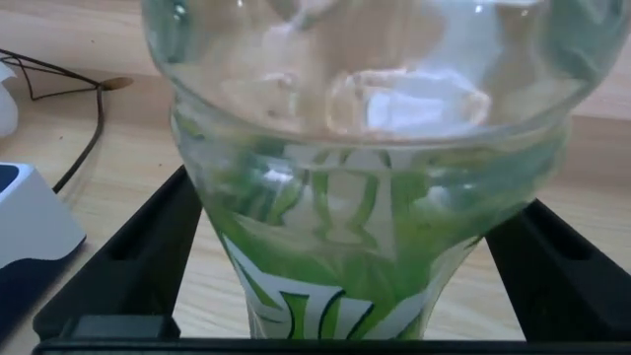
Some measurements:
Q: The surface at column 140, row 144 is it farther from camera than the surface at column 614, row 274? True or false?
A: True
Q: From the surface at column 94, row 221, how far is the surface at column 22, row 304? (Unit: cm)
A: Close to 7.6 cm.
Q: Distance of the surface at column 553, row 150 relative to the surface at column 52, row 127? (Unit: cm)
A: Around 52.0 cm.
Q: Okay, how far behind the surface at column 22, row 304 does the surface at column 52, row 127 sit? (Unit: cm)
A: Just about 18.1 cm.
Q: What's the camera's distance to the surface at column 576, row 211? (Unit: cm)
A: Roughly 24.4 cm.
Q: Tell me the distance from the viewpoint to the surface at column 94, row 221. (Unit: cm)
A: Estimated at 24.9 cm.
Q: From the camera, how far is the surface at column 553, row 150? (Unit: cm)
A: That's 29.7 cm.
